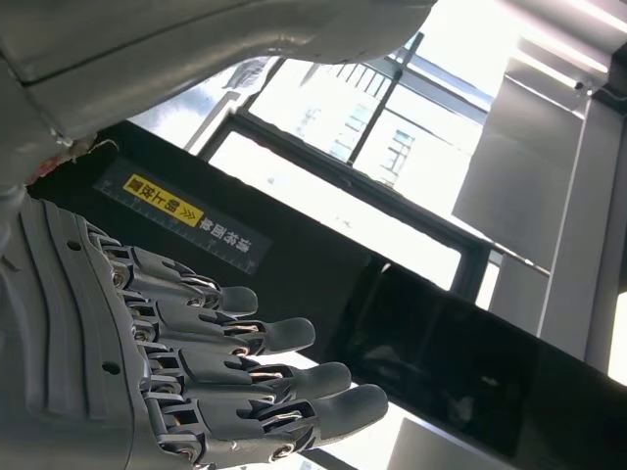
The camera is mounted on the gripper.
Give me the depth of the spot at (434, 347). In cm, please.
About 43.2 cm.
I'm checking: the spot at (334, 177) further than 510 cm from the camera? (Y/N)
N
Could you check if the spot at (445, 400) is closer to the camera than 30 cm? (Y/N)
N
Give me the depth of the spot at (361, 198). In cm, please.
280.3 cm.
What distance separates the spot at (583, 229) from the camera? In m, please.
It's roughly 2.527 m from the lens.
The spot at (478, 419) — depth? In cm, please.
Looks like 41.0 cm.
